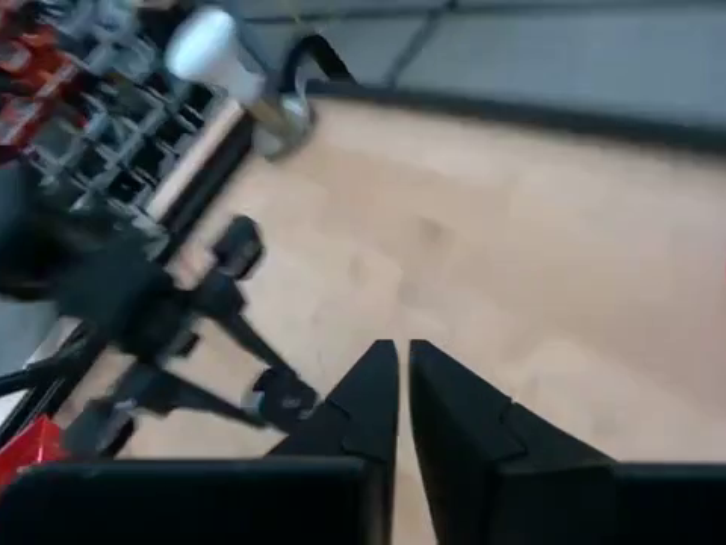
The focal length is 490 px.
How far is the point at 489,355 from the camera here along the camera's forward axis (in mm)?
362

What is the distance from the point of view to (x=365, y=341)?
431 mm

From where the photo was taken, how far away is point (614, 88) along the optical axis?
4.835ft

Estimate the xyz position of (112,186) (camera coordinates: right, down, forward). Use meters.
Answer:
(-1.091, -0.372, 2.111)

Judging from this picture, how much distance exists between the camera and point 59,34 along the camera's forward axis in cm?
183.1

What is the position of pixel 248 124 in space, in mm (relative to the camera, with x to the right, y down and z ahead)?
(-170, -219, 727)

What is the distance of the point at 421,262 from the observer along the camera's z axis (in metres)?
0.440

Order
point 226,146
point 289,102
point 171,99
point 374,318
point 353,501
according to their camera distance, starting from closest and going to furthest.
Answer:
point 353,501
point 374,318
point 289,102
point 226,146
point 171,99

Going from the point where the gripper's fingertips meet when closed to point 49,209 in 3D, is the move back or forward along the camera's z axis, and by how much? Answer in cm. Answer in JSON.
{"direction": "forward", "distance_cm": 16.6}

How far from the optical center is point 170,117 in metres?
2.147

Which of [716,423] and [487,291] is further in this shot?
[487,291]

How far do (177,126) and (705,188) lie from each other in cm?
221.9

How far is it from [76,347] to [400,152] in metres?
0.509

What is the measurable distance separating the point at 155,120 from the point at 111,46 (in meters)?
0.319

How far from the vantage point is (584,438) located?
0.301 m

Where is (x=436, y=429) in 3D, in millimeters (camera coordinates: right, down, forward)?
(12, 25, 78)

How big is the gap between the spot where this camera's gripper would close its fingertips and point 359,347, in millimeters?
326

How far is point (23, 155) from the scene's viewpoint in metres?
1.926

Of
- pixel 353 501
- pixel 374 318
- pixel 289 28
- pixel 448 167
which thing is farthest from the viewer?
pixel 289 28

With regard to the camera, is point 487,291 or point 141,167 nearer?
point 487,291

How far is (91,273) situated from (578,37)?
181.7 centimetres

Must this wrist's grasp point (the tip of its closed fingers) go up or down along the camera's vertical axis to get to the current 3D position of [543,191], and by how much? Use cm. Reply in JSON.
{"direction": "up", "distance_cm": 8.6}

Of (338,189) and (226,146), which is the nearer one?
(338,189)

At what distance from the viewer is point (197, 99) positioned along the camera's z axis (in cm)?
220.6

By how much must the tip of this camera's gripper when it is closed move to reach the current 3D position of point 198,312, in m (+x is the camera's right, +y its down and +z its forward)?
(-0.120, 0.008, 0.223)

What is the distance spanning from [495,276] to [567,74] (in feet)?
4.855

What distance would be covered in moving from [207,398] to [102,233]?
12.5cm
